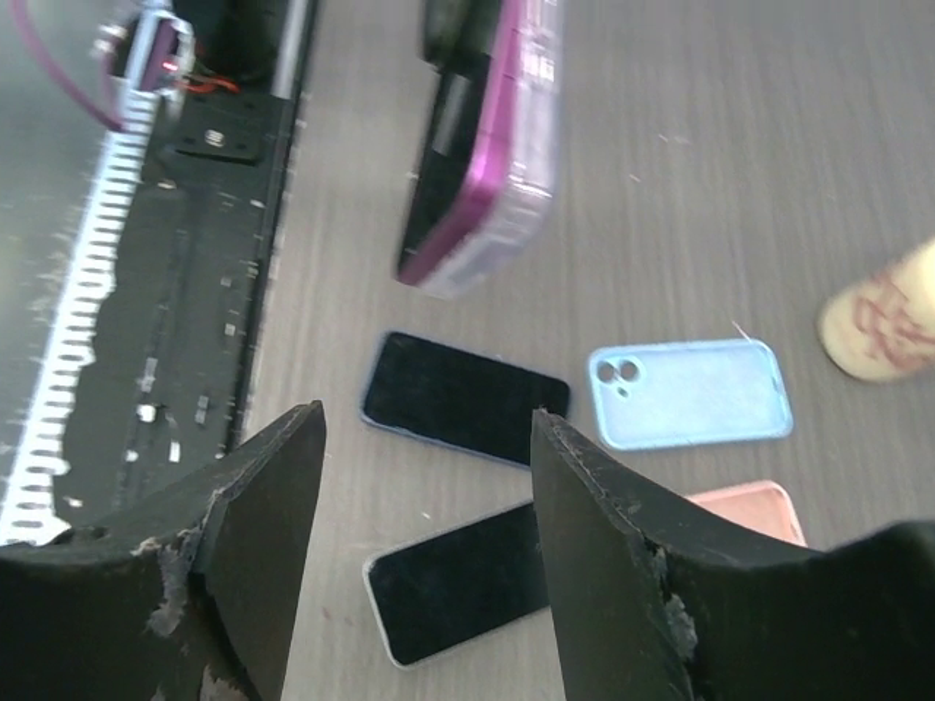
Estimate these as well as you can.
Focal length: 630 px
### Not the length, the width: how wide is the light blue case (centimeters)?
7.8

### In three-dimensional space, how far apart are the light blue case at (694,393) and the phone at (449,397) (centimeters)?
18.9

